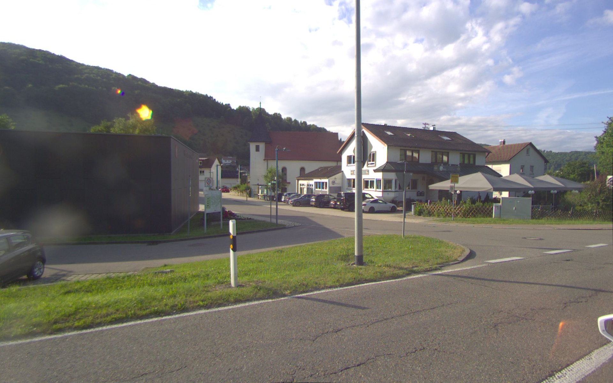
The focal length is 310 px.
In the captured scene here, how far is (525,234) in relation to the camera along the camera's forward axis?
1341 centimetres

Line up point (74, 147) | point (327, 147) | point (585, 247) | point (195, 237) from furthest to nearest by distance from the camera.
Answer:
point (327, 147)
point (74, 147)
point (195, 237)
point (585, 247)

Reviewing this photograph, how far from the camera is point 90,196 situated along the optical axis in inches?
706

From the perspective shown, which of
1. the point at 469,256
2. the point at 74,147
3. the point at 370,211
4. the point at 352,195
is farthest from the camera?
the point at 370,211

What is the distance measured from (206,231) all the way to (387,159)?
78.3 ft

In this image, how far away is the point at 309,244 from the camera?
38.3 feet

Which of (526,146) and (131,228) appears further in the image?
(526,146)

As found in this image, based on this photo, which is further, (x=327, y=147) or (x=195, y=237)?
(x=327, y=147)

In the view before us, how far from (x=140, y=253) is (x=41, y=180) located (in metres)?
9.82

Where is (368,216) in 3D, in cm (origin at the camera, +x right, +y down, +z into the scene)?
(503, 181, 2625)

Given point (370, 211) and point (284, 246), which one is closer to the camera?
point (284, 246)

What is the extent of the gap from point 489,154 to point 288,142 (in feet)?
127

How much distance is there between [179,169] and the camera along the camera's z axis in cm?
2256

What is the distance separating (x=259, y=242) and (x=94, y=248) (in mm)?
7178

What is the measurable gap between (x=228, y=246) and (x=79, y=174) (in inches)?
430

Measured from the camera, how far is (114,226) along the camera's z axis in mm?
18280

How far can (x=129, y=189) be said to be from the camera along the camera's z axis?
18.4m

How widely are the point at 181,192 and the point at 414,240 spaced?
1781cm

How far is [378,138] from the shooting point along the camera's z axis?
35816 millimetres

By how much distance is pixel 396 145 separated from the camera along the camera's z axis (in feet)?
117

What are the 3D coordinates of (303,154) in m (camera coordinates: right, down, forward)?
(-1.08, -8.09, 67.70)

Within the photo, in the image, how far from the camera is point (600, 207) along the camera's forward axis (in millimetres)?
24452

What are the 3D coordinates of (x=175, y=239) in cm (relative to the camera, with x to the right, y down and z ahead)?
(-678, 225, 1600)
